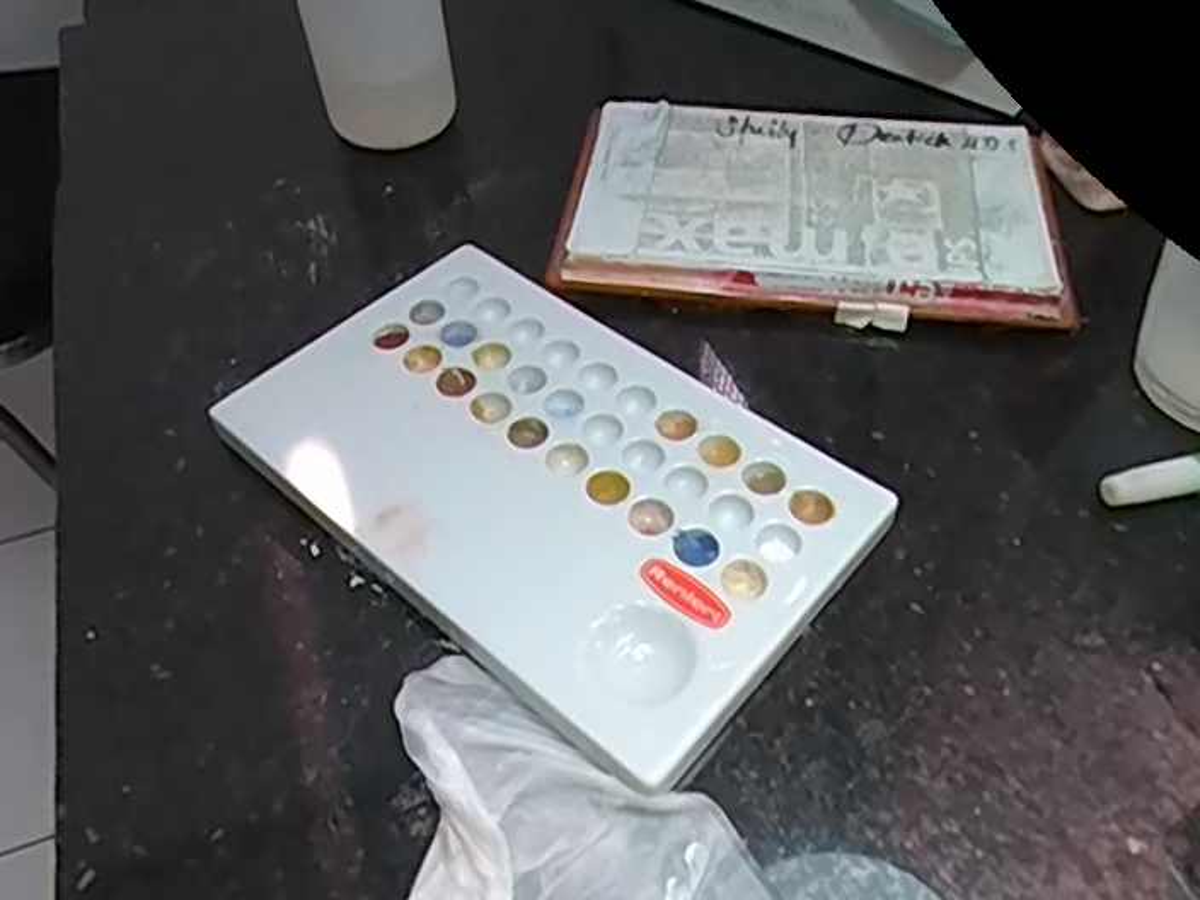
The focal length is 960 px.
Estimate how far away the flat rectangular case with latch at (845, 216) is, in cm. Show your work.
Edge pixels: (562, 206), (1062, 242)
Real size: about 15.8 cm
Size in the image = sqrt((1062 - 562)^2 + (242 - 206)^2) = 501 px
Distance = focal length * real size / size in the image = 960 * 15.8 / 501 = 30.3 cm
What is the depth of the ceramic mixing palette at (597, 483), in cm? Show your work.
Edge pixels: (353, 314), (780, 662)
Real size: about 13.9 cm
Size in the image = sqrt((780 - 353)^2 + (662 - 314)^2) = 551 px
Distance = focal length * real size / size in the image = 960 * 13.9 / 551 = 24.2 cm
